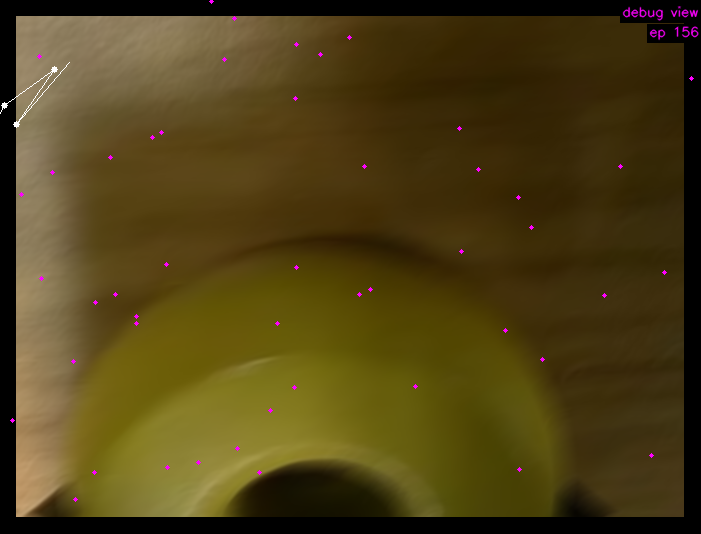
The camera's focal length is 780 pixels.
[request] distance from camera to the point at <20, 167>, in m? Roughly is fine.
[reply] 0.07
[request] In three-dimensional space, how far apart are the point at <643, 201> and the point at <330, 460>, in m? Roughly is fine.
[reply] 0.04
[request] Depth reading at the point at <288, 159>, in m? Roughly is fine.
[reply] 0.07
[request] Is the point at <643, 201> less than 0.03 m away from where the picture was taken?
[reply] no
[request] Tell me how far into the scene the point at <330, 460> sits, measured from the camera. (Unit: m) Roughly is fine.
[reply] 0.06
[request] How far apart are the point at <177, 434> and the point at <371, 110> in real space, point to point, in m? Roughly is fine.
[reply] 0.03
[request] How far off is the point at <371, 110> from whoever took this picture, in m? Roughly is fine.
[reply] 0.07
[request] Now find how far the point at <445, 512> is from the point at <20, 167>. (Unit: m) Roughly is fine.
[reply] 0.05
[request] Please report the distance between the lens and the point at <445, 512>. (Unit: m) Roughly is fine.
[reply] 0.07
